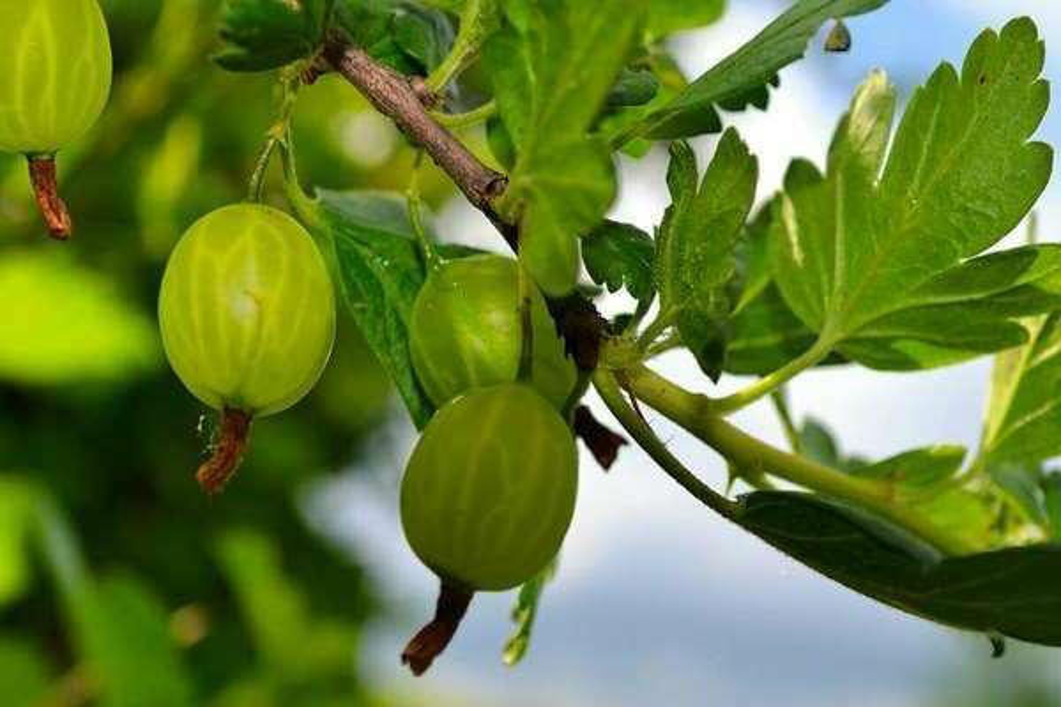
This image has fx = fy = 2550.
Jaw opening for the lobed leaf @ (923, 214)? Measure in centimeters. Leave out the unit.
3.5
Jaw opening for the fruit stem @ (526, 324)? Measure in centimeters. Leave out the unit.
0.1
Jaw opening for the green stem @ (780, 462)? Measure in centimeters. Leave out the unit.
0.2
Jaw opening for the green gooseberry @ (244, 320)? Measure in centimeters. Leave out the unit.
1.5
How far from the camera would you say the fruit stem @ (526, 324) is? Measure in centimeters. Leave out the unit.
21.5
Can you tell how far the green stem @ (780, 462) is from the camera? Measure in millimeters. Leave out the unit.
242
